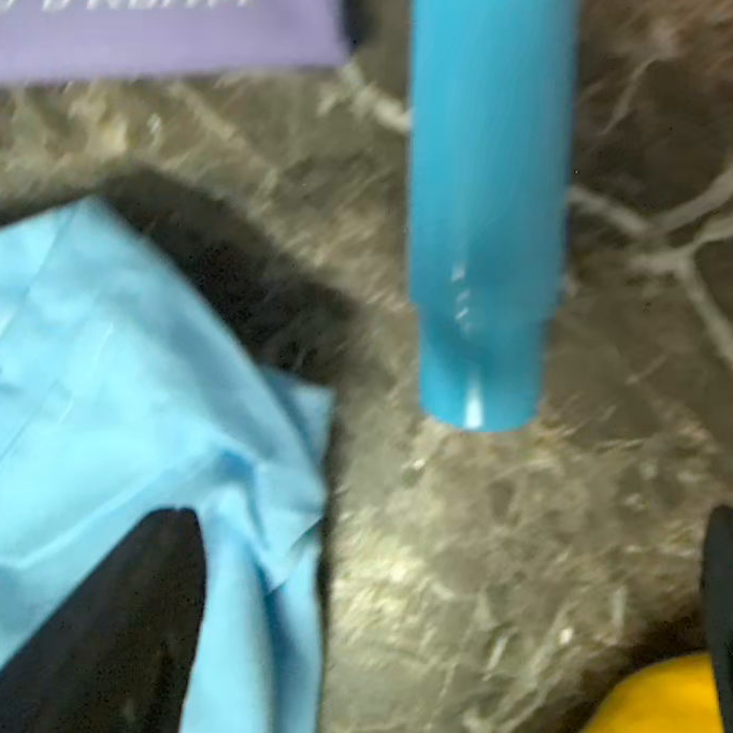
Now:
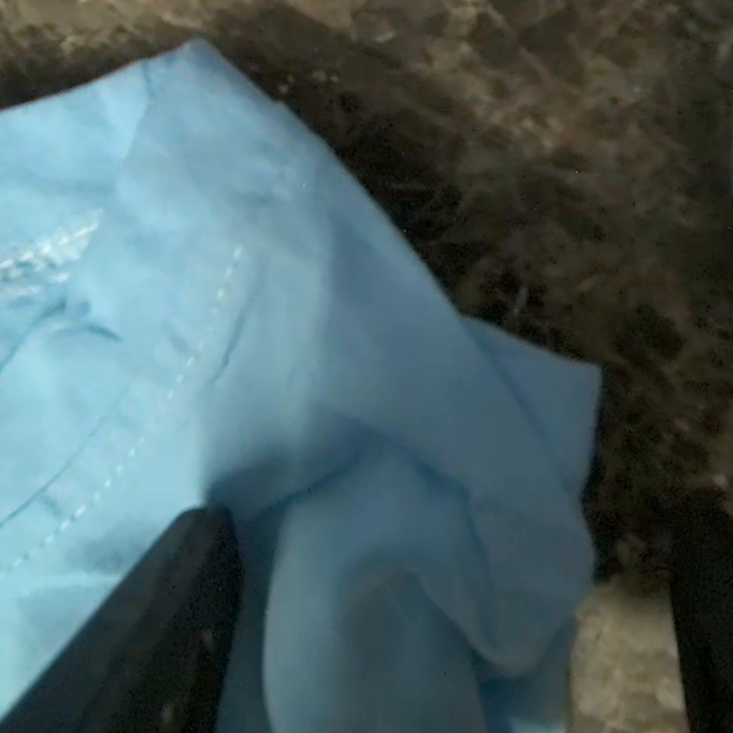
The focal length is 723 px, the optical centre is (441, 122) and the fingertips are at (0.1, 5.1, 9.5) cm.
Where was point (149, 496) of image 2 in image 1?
[38, 499]
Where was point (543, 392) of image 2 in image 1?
[310, 412]
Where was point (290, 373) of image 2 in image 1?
[140, 409]
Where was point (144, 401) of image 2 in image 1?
[37, 434]
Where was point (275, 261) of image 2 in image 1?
[134, 336]
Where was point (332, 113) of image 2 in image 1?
[182, 242]
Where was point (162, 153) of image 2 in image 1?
[62, 269]
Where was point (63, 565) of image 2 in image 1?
out of view
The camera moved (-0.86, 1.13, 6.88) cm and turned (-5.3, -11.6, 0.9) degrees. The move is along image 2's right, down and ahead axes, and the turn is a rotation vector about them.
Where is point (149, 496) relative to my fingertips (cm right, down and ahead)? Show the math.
Same point in image 1: (38, 499)
Lens distortion: small, but non-square pixels can throw off triangulation
Depth ≈ 9.5 cm
Right of the camera ≈ -3.9 cm
Down from the camera ≈ 4.6 cm
Offset = (right, down, depth) - fingertips = (-3.9, 4.6, 9.5) - (0.1, 5.1, 9.5) = (-4.0, -0.5, 0.0) cm
Between the fingers? maybe
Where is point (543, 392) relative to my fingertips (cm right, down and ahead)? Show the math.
Same point in image 1: (310, 412)
Lens distortion: small
Without the rotation = (310, 412) rotated by (5.3, 11.6, -0.9) degrees = (463, 334)
Parallax in x = 463 - 543 = -80 px
Pixels from centre = 463 - 441 = 22 px
Depth = (focal length × move right - pixels from centre × move ahead) / parallax = (723 × (-0.86) - 22 × 6.88) / (-80) = (-621.78 - 151.36) / (-80) = -773.14 / (-80) = 9.7 cm
Right of the camera ≈ 1.4 cm
Down from the camera ≈ 3.4 cm
Offset = (right, down, depth) - fingertips = (1.4, 3.4, 9.7) - (0.1, 5.1, 9.5) = (1.3, -1.7, 0.2) cm
Between the fingers? maybe
